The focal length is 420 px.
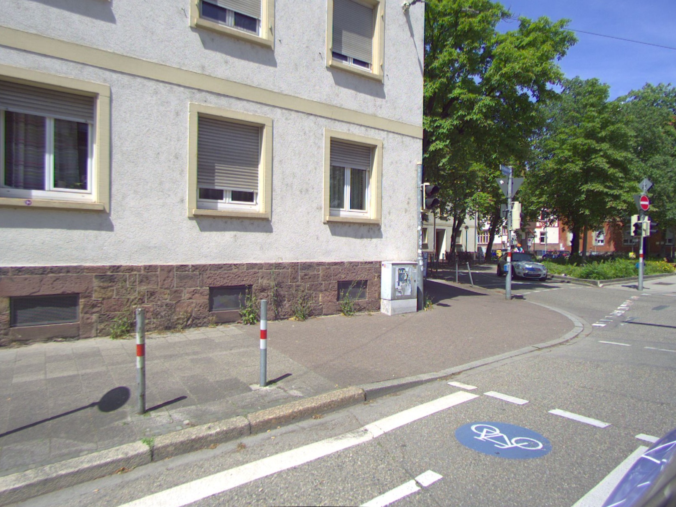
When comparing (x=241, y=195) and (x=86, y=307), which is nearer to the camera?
(x=86, y=307)

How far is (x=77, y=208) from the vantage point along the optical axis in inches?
230

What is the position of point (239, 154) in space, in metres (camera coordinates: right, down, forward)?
(-1.78, -1.70, 7.43)

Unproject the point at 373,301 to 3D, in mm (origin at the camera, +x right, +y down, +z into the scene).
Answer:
(763, 995, 9105)

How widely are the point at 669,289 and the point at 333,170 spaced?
16473 millimetres

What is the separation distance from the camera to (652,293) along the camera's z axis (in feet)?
53.8

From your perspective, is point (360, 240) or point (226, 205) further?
point (360, 240)

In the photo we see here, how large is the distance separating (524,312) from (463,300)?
1.75 metres

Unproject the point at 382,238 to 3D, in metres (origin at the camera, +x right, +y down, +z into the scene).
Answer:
(0.99, -0.31, 9.30)

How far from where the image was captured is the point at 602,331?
8623 mm

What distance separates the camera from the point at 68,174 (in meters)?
6.14

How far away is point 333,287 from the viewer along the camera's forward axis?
844 centimetres

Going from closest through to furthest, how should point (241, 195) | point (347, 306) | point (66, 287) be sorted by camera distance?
1. point (66, 287)
2. point (241, 195)
3. point (347, 306)

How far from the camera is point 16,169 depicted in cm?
578

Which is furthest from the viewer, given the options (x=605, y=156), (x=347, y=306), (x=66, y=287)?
(x=605, y=156)

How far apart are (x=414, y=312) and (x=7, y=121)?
7908 millimetres

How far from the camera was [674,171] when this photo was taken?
30.7 meters

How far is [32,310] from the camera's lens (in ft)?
18.2

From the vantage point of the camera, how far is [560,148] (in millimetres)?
27439

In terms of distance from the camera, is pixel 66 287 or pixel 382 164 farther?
pixel 382 164

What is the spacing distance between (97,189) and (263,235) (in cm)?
275

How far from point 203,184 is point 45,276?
2.69 m

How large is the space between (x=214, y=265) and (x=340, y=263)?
263 cm
